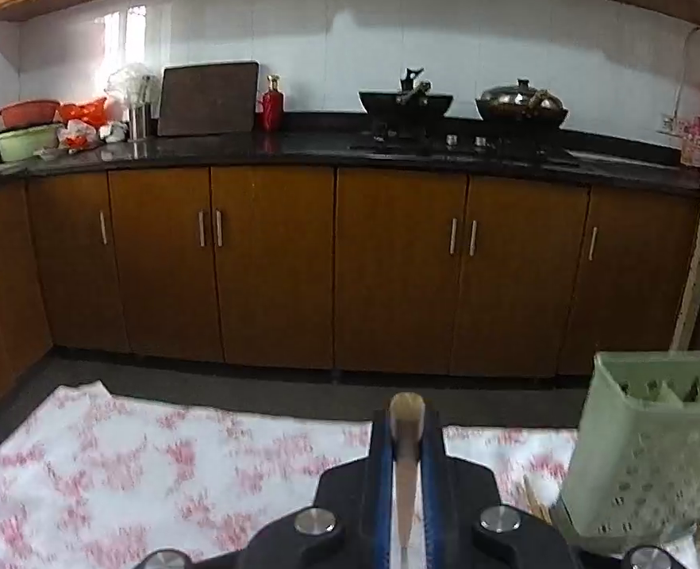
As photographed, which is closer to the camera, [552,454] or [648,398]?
[648,398]

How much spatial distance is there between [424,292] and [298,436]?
3.599 ft

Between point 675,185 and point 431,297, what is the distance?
0.882 meters

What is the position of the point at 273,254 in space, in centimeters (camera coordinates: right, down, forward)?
(-23.5, -9.3, 147.7)

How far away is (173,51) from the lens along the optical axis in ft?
5.954

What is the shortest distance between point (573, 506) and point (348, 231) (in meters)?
1.189

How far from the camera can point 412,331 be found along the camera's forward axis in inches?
60.51

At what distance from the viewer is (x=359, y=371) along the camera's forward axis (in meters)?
1.624

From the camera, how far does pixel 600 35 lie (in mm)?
1610

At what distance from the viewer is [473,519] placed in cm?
8.0

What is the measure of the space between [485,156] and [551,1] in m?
0.880

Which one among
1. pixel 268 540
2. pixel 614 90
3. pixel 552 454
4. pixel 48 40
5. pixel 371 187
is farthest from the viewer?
pixel 48 40

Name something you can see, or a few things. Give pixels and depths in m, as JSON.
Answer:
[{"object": "green holder", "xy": [655, 447], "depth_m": 0.244}, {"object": "desk", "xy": [106, 503], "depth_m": 0.332}]

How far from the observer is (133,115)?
1827 millimetres

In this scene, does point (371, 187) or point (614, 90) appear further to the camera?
point (614, 90)

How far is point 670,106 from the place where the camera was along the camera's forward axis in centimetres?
166.1

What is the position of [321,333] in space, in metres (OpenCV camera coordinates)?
(-0.092, 0.158, 1.569)

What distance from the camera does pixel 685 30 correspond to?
1.532 meters
